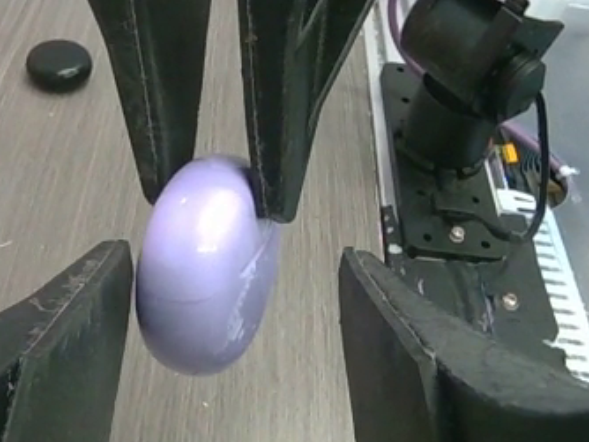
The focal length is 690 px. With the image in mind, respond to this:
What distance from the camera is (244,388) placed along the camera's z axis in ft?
1.259

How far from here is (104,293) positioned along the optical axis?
0.109 meters

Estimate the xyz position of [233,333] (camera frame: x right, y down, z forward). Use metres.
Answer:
(-0.013, 0.023, 0.143)

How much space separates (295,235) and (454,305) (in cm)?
10.9

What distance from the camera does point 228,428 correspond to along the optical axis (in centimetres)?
36.8

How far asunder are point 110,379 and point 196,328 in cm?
2.9

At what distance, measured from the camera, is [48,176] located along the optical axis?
45.0cm

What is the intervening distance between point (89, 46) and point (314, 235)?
248mm

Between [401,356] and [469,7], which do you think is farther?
[469,7]

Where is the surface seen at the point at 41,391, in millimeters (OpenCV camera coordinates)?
(-26, 18, 71)

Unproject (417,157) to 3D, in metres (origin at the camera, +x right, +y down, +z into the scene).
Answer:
(0.088, -0.046, 0.505)

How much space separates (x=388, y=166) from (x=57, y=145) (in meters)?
0.240

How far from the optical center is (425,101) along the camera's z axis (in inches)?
18.92

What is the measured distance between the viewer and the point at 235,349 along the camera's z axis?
14.7 centimetres

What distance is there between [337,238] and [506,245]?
116 millimetres

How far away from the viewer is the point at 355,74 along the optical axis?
584mm

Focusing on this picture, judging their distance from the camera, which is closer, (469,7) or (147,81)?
(147,81)

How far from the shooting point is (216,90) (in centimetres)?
53.9

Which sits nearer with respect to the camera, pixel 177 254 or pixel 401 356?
pixel 401 356

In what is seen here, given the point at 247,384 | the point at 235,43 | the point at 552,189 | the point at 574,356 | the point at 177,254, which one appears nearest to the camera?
the point at 177,254

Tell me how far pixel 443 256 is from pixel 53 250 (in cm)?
25.0

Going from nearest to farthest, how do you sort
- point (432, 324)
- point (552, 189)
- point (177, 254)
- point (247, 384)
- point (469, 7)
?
1. point (432, 324)
2. point (177, 254)
3. point (247, 384)
4. point (469, 7)
5. point (552, 189)

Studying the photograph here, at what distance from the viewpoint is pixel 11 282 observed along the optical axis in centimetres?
39.5
